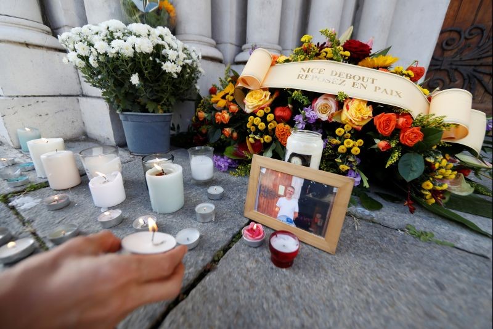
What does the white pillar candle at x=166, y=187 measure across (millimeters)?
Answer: Just about 68 millimeters.
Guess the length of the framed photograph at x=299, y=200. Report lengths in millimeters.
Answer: I'd put the framed photograph at x=299, y=200 at 179 millimeters.
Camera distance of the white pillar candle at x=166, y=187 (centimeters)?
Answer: About 46.2 centimeters from the camera.
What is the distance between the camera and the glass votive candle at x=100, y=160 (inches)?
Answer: Close to 21.6 inches.
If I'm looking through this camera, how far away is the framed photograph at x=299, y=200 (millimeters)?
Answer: Roughly 415 millimeters from the viewpoint.
